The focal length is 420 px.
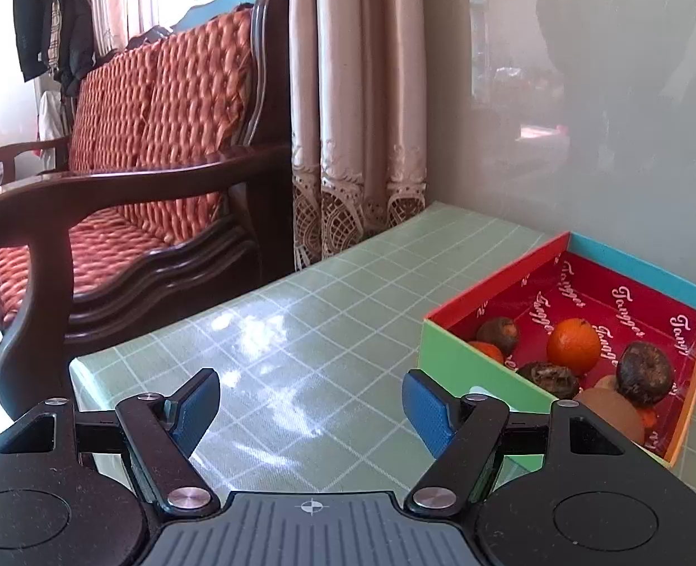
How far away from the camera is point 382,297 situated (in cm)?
38.2

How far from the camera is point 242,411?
0.841 ft

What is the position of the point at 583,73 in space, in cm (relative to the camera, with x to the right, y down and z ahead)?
(32.9, -28.1, 45.3)

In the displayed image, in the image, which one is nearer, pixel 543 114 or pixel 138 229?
pixel 543 114

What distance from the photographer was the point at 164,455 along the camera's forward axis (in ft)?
0.230

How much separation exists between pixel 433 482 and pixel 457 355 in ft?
0.560

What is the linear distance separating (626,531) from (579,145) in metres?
0.579

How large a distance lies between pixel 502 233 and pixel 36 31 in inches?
89.11

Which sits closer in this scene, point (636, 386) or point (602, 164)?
point (636, 386)

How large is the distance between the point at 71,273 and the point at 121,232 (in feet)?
1.728

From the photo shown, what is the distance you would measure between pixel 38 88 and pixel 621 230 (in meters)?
2.830

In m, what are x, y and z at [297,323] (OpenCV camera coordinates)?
(-0.042, 0.033, 0.344)

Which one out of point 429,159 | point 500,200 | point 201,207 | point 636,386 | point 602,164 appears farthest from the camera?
point 201,207

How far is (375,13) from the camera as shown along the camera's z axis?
1.758 feet

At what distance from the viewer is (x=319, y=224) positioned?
67.5 cm

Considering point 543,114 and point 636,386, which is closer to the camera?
point 636,386

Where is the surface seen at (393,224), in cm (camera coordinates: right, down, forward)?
(7.4, -9.4, 67.6)

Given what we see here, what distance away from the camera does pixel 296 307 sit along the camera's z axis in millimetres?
362

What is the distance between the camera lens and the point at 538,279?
1.194ft

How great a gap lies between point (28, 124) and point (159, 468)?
115.63 inches

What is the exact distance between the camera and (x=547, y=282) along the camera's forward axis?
379 millimetres

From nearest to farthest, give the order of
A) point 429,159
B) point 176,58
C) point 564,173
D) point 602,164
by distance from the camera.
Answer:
point 602,164 → point 564,173 → point 429,159 → point 176,58

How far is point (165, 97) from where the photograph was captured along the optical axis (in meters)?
0.899
